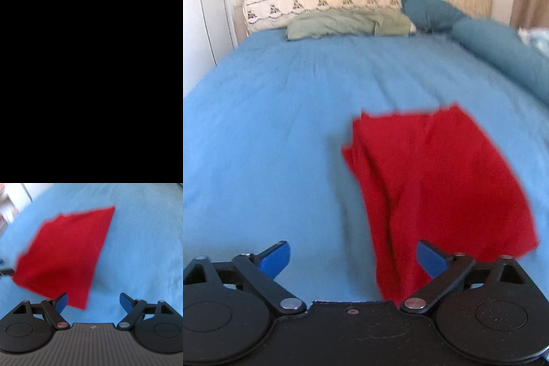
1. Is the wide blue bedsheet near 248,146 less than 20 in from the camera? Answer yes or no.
Yes
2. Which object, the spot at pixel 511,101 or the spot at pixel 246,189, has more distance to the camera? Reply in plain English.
The spot at pixel 511,101, I'd say.
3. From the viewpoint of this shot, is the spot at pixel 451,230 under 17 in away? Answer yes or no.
Yes
